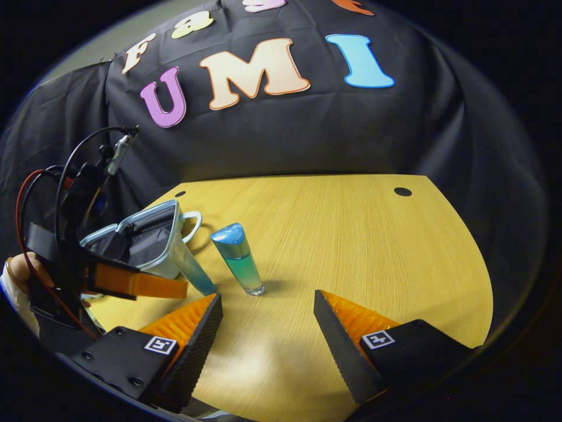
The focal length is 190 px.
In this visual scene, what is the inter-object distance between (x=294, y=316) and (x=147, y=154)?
3.586ft

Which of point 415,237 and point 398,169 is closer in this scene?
point 415,237

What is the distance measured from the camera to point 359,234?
1.187 feet

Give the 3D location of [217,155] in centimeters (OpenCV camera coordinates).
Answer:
(-26.3, -27.0, 73.2)

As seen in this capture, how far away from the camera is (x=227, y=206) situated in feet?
1.892

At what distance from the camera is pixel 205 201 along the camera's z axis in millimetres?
646

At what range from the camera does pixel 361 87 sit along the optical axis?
458 millimetres

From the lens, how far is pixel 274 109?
1.867ft

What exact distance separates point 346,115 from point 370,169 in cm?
23.3

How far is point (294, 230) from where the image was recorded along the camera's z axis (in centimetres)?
41.4

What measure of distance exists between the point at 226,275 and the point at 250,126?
1.878ft

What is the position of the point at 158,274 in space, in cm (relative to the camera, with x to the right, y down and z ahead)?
(-23.9, 14.0, 29.7)

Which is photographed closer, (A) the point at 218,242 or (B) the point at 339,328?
(B) the point at 339,328

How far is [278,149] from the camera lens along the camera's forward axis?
661mm

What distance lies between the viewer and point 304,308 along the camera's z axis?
238mm

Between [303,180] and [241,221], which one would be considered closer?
[241,221]

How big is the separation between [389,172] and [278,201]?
43.2 cm

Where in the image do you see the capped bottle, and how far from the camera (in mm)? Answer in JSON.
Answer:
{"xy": [241, 261], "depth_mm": 218}
